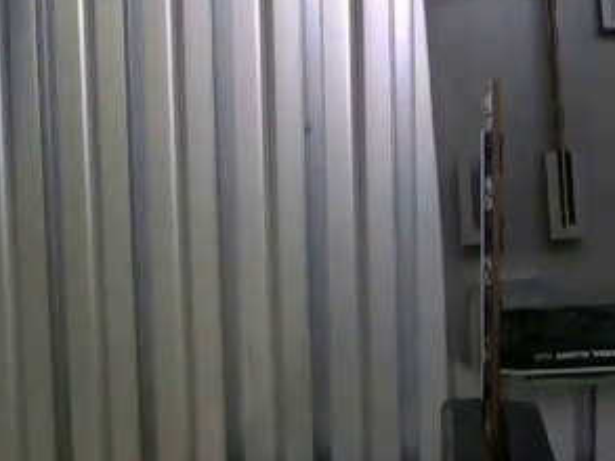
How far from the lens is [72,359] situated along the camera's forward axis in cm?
39.7

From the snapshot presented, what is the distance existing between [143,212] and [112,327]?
2.13 inches

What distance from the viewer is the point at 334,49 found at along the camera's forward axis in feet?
1.172

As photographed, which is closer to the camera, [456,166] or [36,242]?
[456,166]

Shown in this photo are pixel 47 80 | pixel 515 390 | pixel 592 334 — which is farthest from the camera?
pixel 47 80

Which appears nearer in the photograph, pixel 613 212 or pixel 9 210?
pixel 613 212

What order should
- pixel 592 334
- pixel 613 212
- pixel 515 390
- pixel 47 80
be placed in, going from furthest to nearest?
pixel 47 80 → pixel 515 390 → pixel 613 212 → pixel 592 334

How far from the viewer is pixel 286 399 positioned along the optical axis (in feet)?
1.251

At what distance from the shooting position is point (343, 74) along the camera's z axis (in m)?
0.358

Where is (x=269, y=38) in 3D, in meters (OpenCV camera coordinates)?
(-0.016, -0.084, 0.362)

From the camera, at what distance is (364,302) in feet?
1.211

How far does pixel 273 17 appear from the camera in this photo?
36.1 centimetres

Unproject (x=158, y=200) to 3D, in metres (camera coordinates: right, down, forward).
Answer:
(-0.064, -0.014, 0.380)

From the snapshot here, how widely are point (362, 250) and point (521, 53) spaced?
0.110 metres

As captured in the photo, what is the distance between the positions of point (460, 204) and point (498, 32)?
7.4cm

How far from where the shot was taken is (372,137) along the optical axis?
1.178 ft

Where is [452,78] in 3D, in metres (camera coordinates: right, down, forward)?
(0.061, -0.065, 0.345)

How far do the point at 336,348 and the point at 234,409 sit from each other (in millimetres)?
55

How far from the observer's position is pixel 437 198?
0.357 m

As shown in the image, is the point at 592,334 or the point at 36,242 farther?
the point at 36,242

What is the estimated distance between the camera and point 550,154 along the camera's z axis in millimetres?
323

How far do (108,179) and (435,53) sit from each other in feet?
0.508

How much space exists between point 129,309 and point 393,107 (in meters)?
0.149
